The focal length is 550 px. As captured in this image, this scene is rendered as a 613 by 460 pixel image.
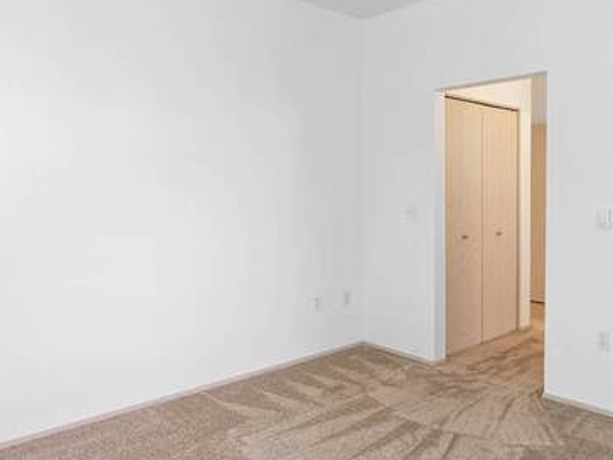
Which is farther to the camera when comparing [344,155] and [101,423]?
[344,155]

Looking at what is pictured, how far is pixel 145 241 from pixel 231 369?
3.55 feet

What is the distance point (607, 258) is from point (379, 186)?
1.90 metres

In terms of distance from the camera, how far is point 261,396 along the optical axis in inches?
142

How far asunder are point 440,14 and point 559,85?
44.0 inches

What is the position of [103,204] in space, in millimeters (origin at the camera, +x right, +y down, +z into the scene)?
(-1149, -157, 3310)

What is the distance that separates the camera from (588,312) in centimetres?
316

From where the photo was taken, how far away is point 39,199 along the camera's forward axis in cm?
311

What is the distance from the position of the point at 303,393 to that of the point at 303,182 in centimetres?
153

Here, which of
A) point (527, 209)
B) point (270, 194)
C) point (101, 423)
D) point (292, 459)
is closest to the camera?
point (292, 459)

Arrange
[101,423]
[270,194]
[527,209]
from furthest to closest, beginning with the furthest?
[527,209]
[270,194]
[101,423]

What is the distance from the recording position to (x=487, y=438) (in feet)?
9.44

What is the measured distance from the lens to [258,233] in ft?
13.1

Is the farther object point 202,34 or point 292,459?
point 202,34

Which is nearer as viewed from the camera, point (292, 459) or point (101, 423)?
point (292, 459)

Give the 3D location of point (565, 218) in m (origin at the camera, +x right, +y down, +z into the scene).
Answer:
(1.59, -0.07, 3.23)

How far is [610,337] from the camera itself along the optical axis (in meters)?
3.06

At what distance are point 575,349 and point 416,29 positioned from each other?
8.26 ft

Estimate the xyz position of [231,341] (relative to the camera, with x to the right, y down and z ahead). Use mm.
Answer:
(-490, 741, 3894)

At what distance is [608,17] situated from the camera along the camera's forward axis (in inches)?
114

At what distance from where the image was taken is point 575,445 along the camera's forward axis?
2.77 m

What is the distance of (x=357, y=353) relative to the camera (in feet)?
14.6

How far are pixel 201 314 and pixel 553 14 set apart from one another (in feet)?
9.65
